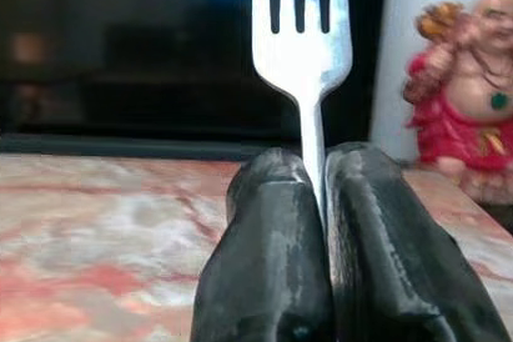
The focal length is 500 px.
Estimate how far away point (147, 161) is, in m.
0.787
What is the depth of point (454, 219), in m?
0.602
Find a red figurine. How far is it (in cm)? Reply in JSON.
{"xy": [481, 95], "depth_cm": 107.5}
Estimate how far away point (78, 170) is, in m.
0.743
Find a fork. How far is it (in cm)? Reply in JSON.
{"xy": [303, 64], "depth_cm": 11.2}
